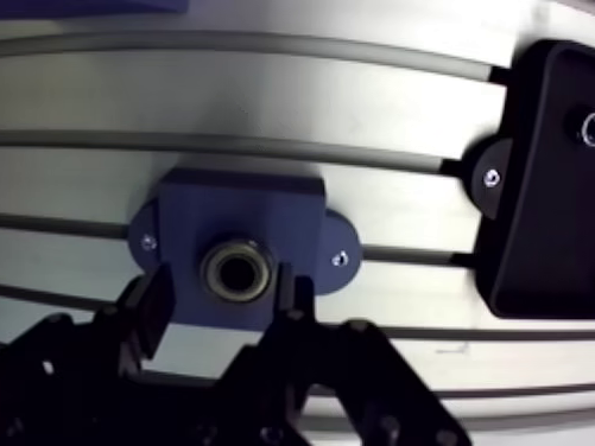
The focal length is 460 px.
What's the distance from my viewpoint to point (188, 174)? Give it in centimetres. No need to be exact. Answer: About 21 cm from the camera.
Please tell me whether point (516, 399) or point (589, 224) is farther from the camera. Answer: Looks like point (516, 399).
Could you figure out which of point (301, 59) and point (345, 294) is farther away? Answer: Looks like point (345, 294).
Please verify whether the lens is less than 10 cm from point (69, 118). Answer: Nope.
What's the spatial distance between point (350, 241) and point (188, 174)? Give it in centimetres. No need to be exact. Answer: Approximately 8 cm.
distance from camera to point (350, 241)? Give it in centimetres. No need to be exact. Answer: It's roughly 22 cm from the lens.
